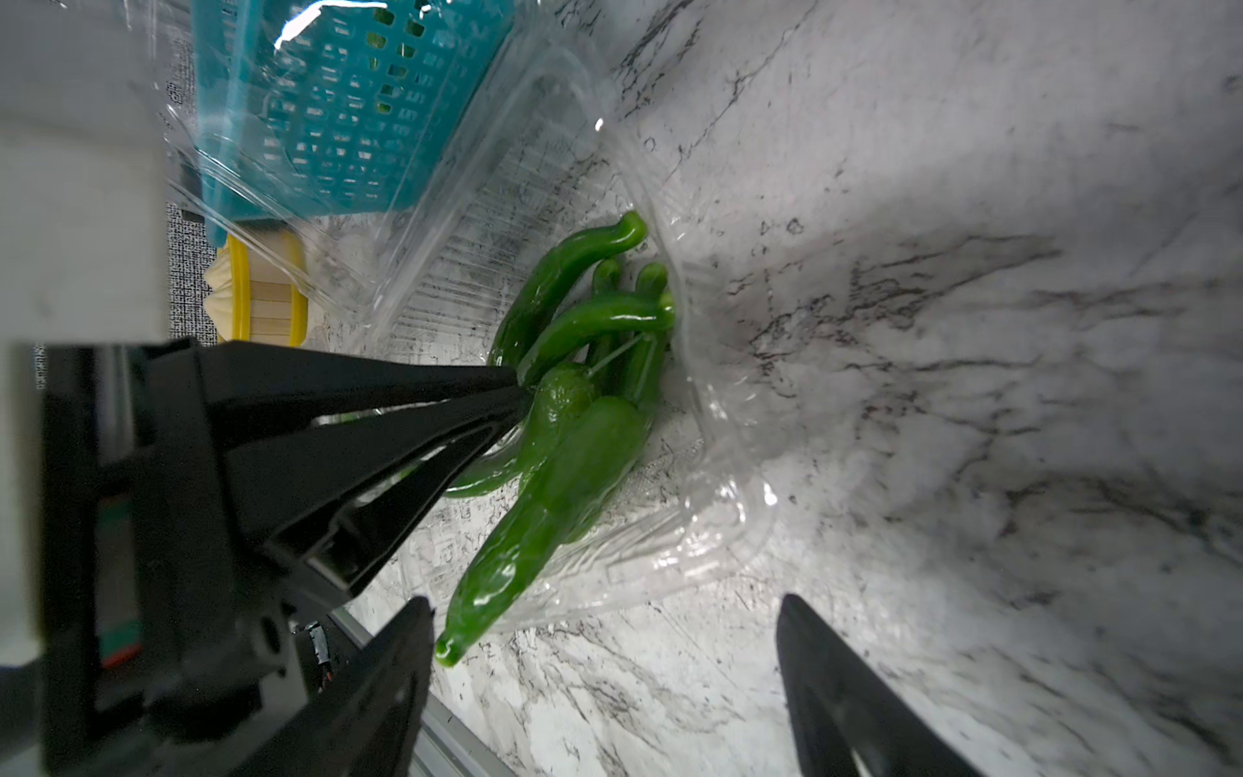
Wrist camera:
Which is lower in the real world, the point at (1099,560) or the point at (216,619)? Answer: The point at (1099,560).
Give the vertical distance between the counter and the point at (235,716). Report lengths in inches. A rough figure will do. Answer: Approximately 5 inches.
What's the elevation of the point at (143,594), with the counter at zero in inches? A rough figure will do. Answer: Approximately 5 inches.
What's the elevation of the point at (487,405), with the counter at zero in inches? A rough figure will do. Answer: Approximately 2 inches.
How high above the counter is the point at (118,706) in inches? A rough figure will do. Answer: Approximately 5 inches.
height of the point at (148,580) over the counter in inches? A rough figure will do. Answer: Approximately 5 inches.
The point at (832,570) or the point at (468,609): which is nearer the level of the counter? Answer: The point at (832,570).
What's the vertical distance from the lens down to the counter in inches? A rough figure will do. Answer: Approximately 5 inches.
